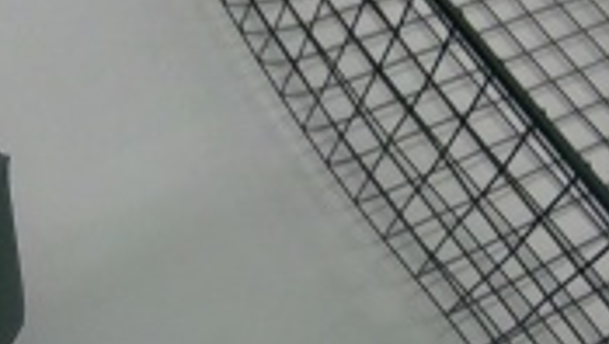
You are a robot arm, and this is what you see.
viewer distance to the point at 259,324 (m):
0.187
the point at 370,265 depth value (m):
0.202
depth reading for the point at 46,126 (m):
0.210
